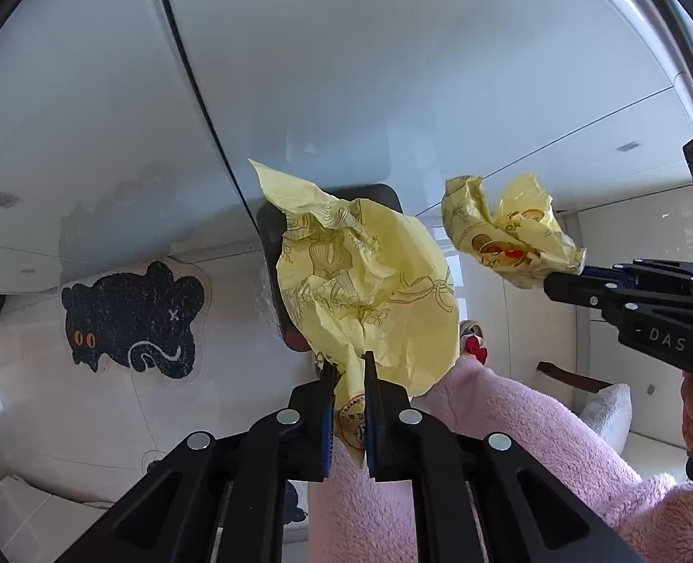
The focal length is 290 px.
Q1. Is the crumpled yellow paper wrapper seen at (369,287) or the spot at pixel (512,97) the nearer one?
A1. crumpled yellow paper wrapper seen at (369,287)

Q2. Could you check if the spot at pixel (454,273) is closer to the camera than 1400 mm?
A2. yes

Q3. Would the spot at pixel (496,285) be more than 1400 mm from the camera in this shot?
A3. no

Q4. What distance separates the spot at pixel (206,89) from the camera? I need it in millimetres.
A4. 131

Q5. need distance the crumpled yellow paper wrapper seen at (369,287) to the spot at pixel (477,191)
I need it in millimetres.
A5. 105

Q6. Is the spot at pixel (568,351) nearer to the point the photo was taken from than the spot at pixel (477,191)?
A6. no

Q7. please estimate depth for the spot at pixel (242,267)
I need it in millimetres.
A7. 702

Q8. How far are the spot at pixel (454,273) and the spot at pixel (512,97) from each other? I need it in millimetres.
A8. 679

